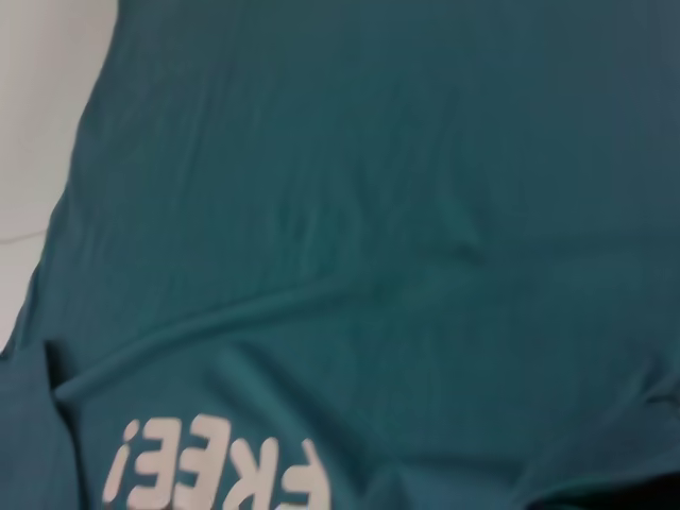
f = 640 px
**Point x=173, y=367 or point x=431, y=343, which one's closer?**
point x=431, y=343

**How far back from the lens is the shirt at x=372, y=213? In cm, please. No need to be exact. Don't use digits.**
thirty-eight centimetres

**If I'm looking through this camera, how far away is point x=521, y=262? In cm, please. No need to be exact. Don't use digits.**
thirty-two centimetres

